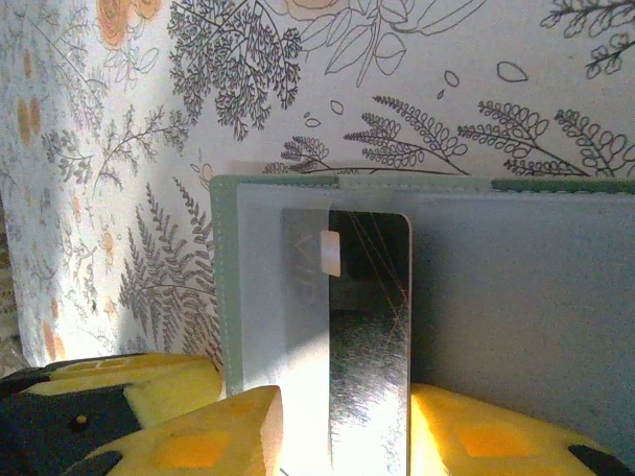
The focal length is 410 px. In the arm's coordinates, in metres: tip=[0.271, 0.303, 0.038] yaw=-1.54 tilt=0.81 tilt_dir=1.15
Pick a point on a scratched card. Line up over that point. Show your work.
Scratched card: pixel (366, 344)
Going straight down, the gripper lands at: (378, 386)
Gap right in the picture ≈ -0.004 m
Gap up in the picture ≈ 0.010 m
Picture right, in the arm's axes = (cos(yaw), sin(yaw)) = (cos(-1.54), sin(-1.54)) = (0.031, -1.000)
Picture up, in the arm's axes = (-sin(yaw), cos(yaw)) = (1.000, 0.031)
Move = gap right × picture right + gap up × picture up = -0.004 × (0.031, -1.000) + 0.010 × (1.000, 0.031) = (0.010, 0.004) m
Goal = tip + move = (0.271, 0.303) + (0.010, 0.004) = (0.281, 0.307) m
Length of the move = √(0.010² + 0.004²) = 0.011 m
Lined up before the move (within 0.02 m)? 0.011 < 0.02, so yes
